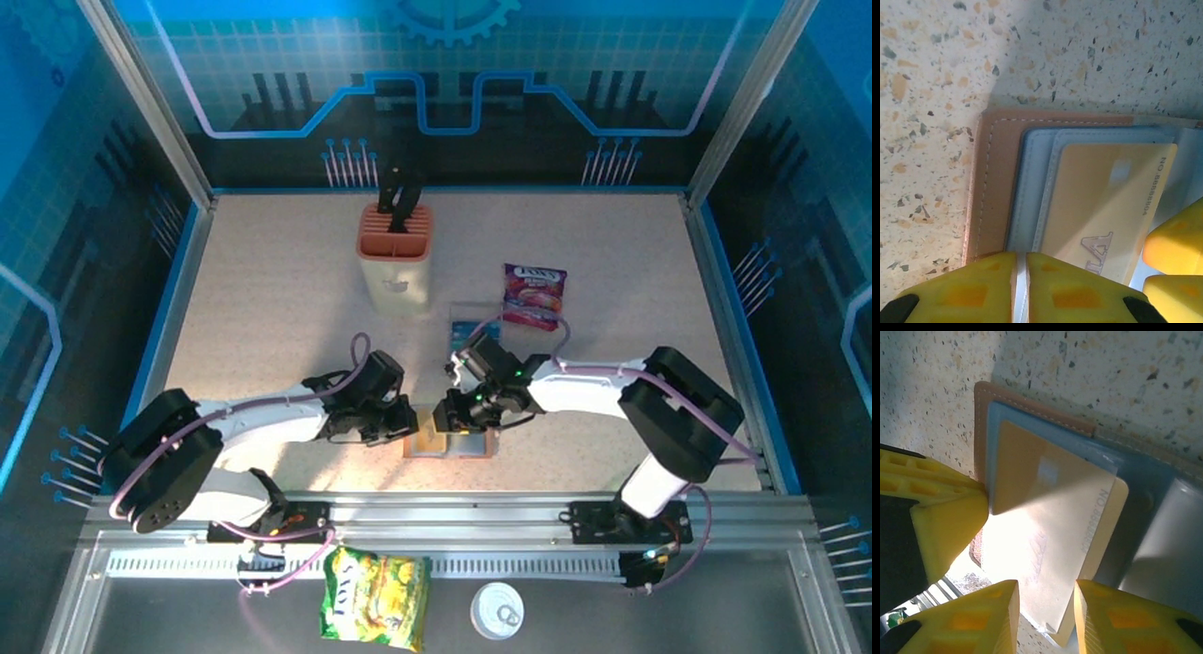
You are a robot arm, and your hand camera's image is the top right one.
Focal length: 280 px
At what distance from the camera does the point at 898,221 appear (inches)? I'd say 2.8 inches.
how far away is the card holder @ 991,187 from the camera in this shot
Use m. 0.081 metres.
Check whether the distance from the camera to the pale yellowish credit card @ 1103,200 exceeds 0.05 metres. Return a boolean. true
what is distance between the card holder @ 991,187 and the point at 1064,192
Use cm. roughly 2.4 centimetres
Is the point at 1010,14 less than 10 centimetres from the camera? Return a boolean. true
